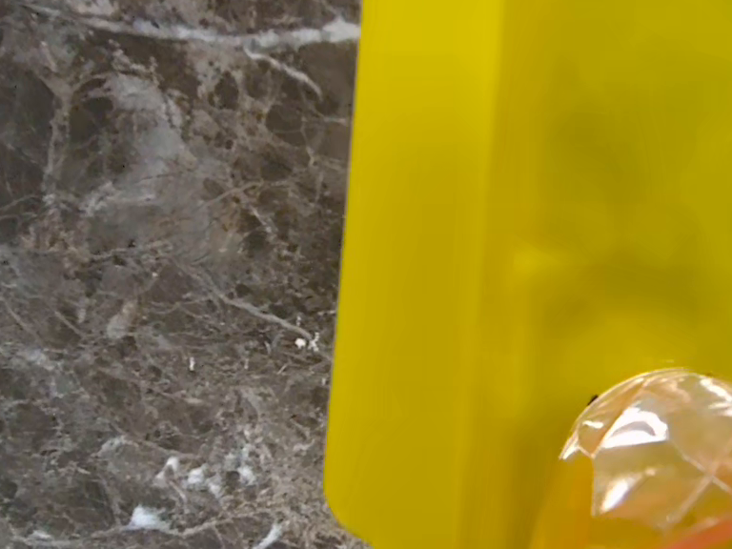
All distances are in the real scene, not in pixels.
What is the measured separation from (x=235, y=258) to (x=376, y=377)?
121 millimetres

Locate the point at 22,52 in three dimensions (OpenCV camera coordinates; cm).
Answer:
(-9.9, -6.1, 22.4)

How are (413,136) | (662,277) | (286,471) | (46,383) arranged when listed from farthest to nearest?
1. (46,383)
2. (286,471)
3. (662,277)
4. (413,136)

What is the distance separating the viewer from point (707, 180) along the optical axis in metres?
0.162

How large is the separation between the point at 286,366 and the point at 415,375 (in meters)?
0.113

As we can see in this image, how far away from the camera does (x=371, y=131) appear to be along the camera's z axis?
9.2 cm

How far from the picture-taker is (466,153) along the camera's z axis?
8.8 centimetres

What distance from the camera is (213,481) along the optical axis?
20.1 cm

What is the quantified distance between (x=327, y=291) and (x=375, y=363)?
10.6 centimetres

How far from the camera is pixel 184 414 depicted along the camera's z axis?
20.4 cm

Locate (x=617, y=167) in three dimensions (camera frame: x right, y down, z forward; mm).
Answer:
(70, -28, 169)

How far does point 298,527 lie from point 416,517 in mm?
116

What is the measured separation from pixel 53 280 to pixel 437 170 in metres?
0.164

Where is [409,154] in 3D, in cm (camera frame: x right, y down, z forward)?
(0.7, -1.5, 9.0)

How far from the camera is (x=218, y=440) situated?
20.1 cm

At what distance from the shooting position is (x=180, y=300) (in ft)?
0.678

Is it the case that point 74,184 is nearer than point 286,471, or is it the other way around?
point 286,471

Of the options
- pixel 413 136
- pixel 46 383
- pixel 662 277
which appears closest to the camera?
pixel 413 136

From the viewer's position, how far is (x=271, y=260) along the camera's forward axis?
200 millimetres

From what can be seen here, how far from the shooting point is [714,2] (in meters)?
0.164

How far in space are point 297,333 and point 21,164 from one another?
0.097m

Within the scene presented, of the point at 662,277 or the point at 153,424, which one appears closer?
the point at 662,277

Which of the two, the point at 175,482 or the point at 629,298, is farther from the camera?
the point at 175,482
